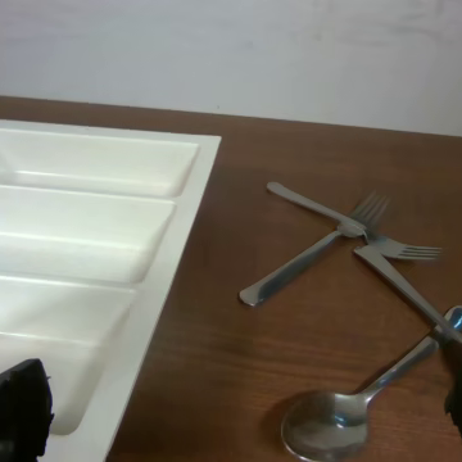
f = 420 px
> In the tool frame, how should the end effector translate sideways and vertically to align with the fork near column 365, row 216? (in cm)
11.4 cm right, 9.0 cm down
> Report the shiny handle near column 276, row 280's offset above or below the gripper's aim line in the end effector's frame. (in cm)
10.8 cm down
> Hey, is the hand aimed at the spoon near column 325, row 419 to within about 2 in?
No
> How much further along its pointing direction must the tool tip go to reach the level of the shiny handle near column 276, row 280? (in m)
0.221 m
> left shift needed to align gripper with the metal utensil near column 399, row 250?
No
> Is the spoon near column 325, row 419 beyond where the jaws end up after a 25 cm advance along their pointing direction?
No
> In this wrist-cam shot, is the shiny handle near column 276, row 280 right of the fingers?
Yes
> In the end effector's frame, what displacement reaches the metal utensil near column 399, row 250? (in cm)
13.4 cm right, 10.3 cm down, 26.4 cm forward
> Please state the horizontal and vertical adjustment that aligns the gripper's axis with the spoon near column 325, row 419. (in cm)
4.4 cm right, 13.3 cm down
